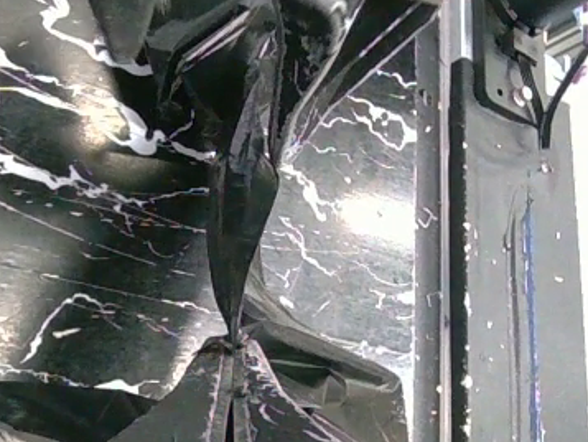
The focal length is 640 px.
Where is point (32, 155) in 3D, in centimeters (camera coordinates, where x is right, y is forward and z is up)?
(-11.3, 27.1, 2.8)

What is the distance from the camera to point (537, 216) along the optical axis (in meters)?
0.468

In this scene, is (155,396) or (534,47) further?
(534,47)

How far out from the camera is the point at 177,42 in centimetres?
30.0

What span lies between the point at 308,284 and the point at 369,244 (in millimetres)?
52

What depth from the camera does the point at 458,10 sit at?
487 millimetres

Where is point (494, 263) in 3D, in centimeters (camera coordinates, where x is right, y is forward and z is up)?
(13.1, 43.2, -2.8)

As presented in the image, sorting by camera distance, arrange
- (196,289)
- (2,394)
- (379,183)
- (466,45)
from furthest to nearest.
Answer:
(466,45), (379,183), (196,289), (2,394)

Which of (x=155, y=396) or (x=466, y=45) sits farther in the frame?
(x=466, y=45)

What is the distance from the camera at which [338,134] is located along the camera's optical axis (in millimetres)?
380

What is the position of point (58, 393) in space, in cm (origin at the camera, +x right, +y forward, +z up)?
(-9.6, 24.9, -7.0)

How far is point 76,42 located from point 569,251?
36.6 centimetres

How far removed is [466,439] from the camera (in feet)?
1.239

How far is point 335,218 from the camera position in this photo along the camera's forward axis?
1.189 feet

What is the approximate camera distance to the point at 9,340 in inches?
9.65

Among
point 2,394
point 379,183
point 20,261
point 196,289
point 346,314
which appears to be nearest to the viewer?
point 2,394

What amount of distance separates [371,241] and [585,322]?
0.663ft

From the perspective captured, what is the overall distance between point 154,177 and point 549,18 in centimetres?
33.2

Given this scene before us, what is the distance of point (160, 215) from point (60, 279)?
0.058 meters

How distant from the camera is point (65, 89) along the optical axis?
0.287m

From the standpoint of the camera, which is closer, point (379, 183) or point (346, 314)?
point (346, 314)

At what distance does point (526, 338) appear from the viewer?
1.408ft

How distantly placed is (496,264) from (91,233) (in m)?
0.271
